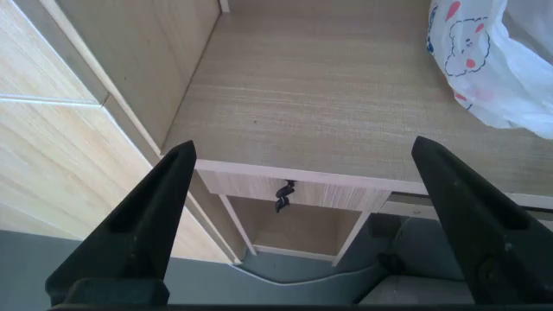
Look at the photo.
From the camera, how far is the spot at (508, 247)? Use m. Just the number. 0.073
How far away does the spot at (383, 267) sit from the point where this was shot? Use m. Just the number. 0.890
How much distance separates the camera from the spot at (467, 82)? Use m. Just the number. 0.314
